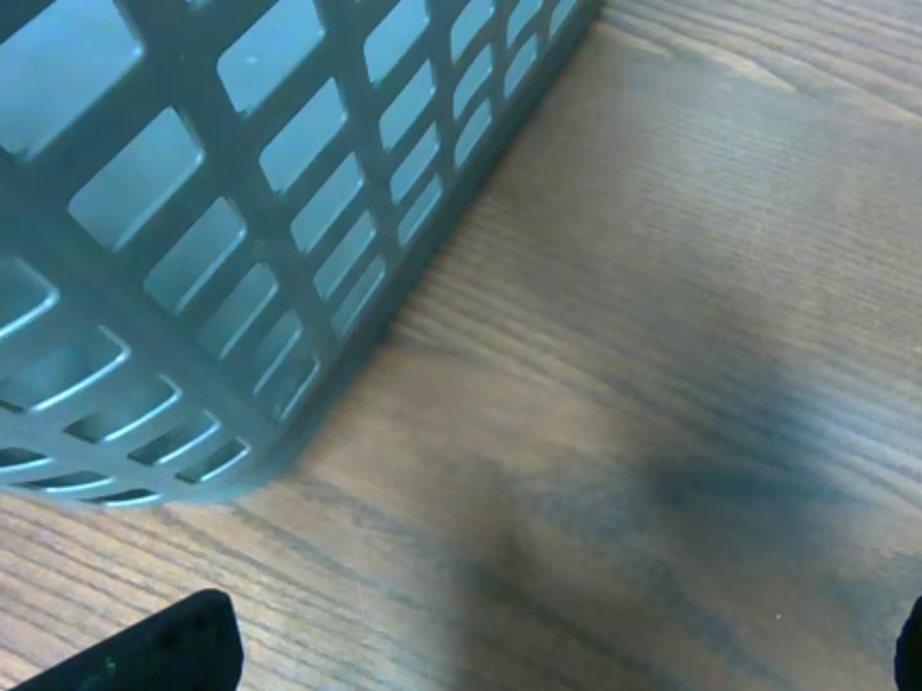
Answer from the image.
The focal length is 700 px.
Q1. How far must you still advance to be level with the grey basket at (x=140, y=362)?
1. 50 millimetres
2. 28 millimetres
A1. 1. 50 millimetres

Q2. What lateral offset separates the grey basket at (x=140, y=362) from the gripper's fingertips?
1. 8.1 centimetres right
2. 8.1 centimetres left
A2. 2. 8.1 centimetres left

